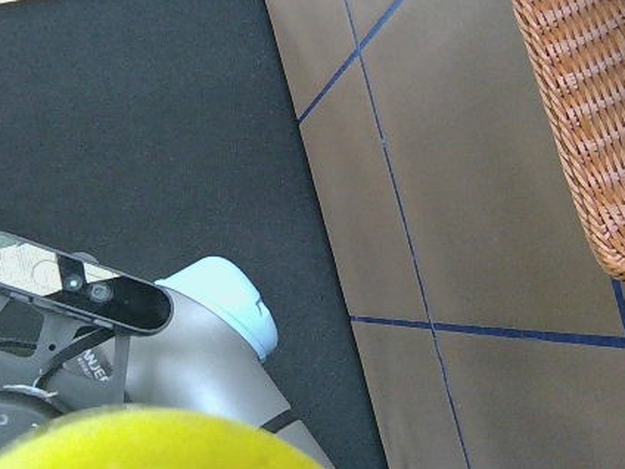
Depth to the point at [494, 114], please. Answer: Approx. 68.5 centimetres.
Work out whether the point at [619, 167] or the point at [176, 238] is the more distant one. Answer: The point at [176, 238].
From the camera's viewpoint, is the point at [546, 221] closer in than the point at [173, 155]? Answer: Yes.
